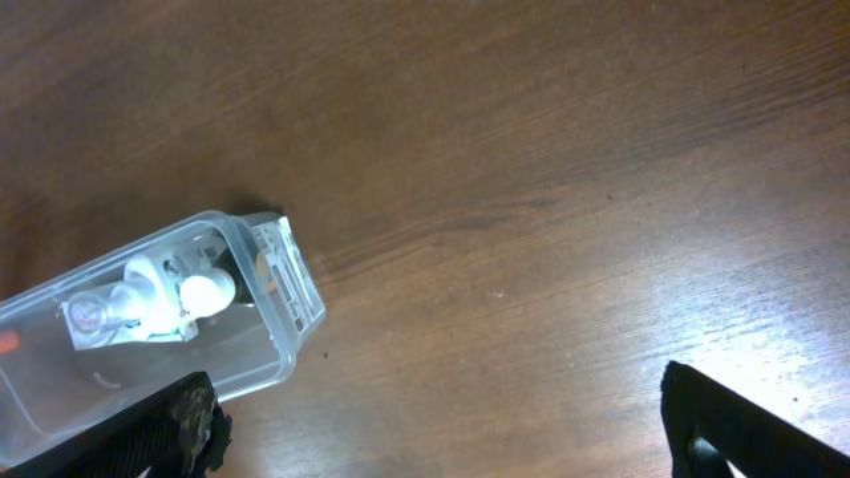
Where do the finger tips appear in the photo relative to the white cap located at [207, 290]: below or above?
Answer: The finger tips appear below the white cap located at [207, 290] in the photo.
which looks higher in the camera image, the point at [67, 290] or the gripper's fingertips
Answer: The point at [67, 290] is higher in the camera image.
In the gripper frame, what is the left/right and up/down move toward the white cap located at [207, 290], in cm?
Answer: You'd move 14.3 centimetres left and 8.0 centimetres down.
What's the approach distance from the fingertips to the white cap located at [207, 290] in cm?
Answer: Around 17.3 centimetres to go.
